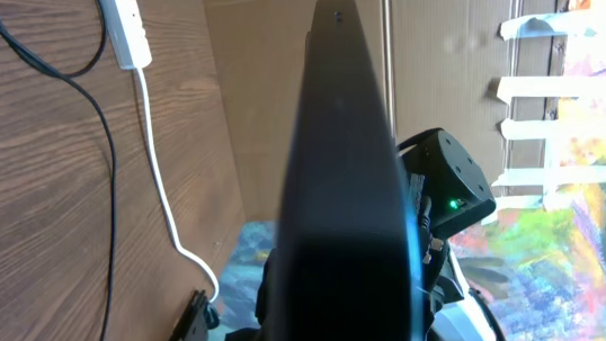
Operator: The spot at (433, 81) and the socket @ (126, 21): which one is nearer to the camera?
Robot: socket @ (126, 21)
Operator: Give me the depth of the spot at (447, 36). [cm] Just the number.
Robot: 88.8
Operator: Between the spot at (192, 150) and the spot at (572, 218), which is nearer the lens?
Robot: spot at (192, 150)
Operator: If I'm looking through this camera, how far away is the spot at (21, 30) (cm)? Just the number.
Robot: 36.2
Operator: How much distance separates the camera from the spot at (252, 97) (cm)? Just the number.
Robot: 97.1
